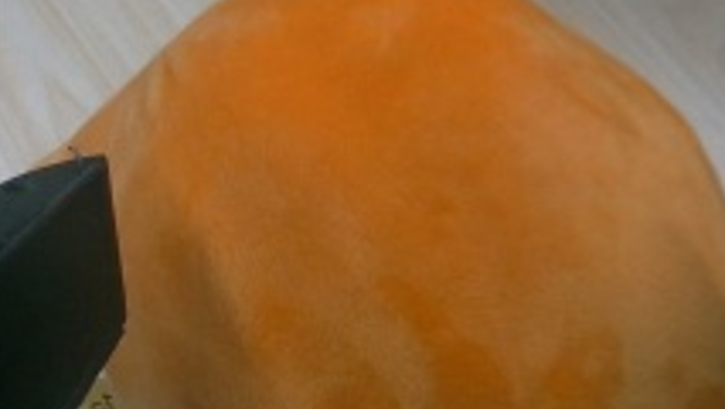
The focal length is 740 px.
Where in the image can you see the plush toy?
[423,216]

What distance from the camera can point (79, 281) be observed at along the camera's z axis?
0.081 m

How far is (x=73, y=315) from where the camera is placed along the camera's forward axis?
81 millimetres

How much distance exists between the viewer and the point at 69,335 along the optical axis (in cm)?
8.0

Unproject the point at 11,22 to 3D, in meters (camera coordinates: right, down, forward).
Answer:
(-0.114, -0.060, 0.243)

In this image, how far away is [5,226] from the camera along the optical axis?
7.3cm

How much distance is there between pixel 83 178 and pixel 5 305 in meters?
0.017

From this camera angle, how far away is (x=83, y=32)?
24.2 cm

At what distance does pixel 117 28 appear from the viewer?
242 mm

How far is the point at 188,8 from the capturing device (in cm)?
24.4

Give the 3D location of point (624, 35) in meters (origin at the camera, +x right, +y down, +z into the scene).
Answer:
(0.087, -0.056, 0.237)

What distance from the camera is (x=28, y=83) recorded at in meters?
0.236
